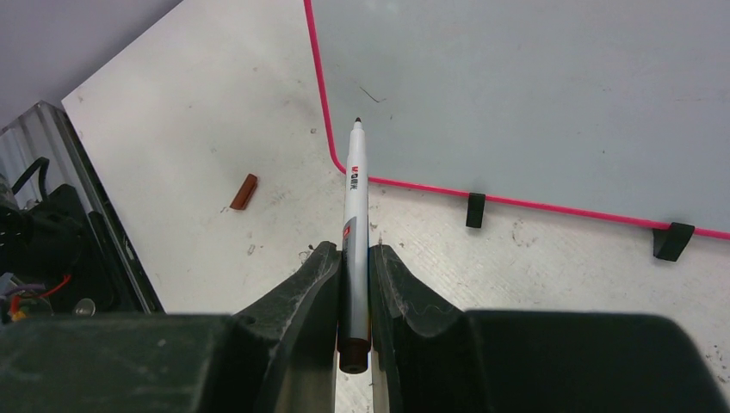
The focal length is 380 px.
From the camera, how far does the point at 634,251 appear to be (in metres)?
0.29

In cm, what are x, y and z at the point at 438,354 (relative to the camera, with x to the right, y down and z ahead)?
(0.8, 1.6, 4.1)

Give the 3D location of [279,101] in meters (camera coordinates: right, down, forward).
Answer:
(-0.099, -0.124, 0.446)

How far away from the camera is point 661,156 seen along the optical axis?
0.792 feet

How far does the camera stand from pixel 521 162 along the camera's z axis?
0.28 meters

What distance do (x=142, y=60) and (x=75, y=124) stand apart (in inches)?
5.19

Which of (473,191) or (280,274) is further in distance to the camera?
(280,274)

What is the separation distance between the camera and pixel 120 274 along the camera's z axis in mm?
407

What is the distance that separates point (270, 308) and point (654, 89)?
0.840ft

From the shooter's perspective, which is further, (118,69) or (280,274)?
(118,69)

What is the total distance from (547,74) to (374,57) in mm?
119

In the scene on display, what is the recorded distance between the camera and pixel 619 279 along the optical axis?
287mm

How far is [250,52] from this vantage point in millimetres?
491

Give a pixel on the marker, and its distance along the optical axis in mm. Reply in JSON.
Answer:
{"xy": [355, 185], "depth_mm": 163}

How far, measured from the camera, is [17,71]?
0.53 meters

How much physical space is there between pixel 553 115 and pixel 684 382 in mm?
258

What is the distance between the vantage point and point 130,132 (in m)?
0.49

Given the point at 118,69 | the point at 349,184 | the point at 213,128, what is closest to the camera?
the point at 349,184
